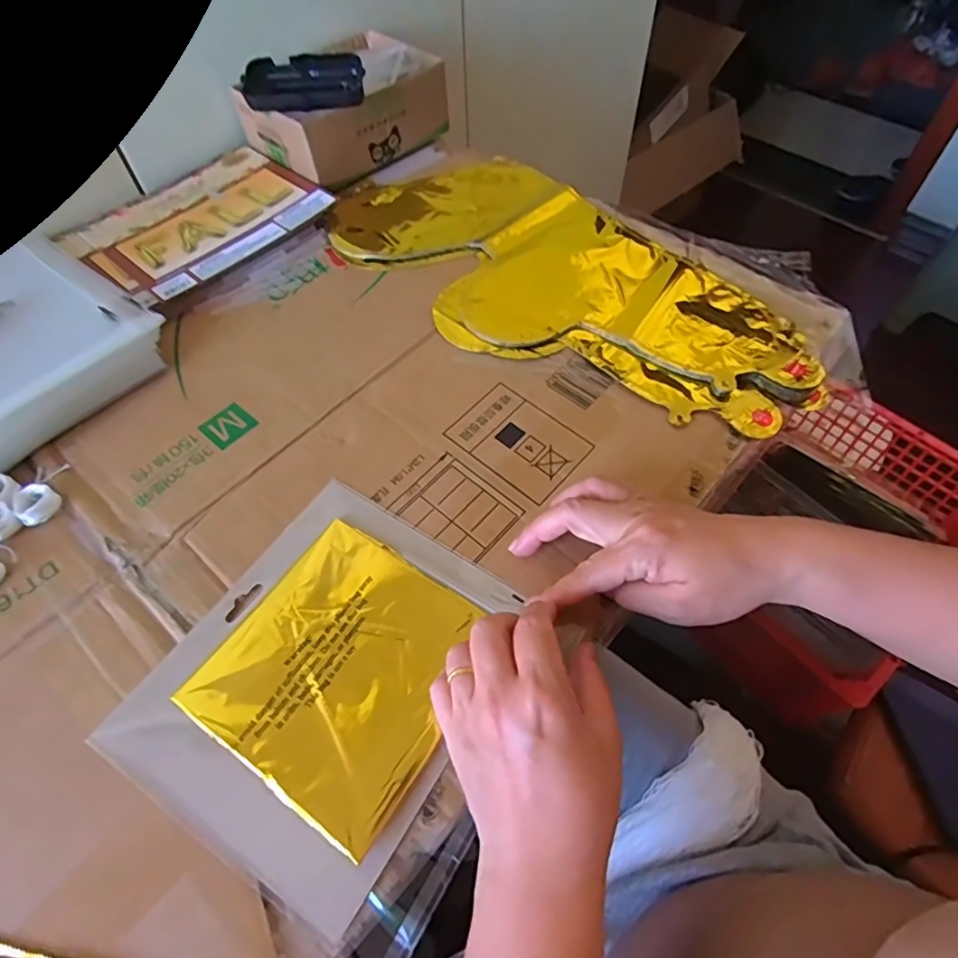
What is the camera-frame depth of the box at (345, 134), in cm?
61.1
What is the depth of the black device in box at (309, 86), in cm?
54.7
